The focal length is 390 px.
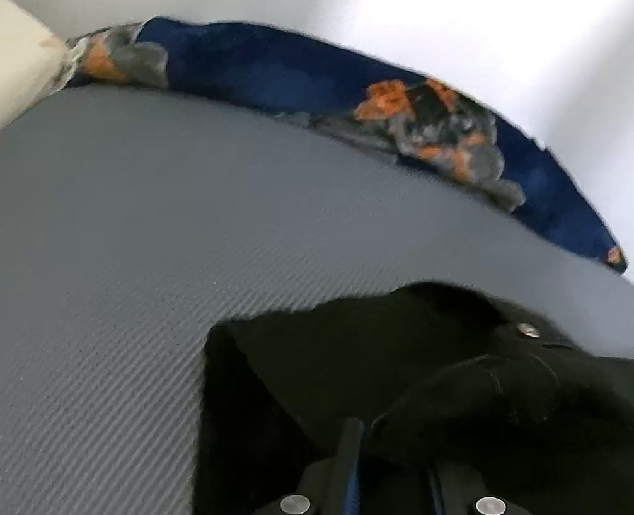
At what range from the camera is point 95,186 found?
0.300 meters

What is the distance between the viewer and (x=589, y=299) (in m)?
0.498

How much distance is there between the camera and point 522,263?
0.474 m

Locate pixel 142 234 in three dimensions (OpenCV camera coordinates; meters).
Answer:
(-0.135, -0.023, 0.280)

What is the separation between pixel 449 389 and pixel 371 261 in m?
0.227

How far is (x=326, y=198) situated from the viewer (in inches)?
15.70

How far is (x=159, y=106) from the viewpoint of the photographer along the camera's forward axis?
43.2 centimetres

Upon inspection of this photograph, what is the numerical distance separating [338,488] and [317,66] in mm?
483

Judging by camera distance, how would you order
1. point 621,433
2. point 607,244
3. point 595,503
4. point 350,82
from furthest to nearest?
point 607,244 > point 350,82 > point 621,433 > point 595,503

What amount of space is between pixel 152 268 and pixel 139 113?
253 mm

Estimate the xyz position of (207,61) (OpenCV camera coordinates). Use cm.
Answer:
(-14.7, -25.1, 43.7)

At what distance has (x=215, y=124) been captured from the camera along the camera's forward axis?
43.7 cm

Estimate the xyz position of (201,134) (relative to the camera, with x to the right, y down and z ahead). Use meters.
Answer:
(-0.132, -0.140, 0.411)

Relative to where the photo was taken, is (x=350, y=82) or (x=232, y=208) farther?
(x=350, y=82)

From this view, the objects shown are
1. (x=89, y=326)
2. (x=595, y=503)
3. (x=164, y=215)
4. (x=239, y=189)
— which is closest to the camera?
(x=595, y=503)

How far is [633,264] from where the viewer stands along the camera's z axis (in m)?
0.725

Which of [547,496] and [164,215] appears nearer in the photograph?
[547,496]

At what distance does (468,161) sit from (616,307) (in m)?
0.378

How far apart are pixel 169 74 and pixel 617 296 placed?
0.822 m

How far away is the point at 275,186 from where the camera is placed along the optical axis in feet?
1.252

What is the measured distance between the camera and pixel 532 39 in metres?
0.470

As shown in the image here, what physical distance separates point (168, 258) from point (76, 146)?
192 mm

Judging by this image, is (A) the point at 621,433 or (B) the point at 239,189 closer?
(A) the point at 621,433
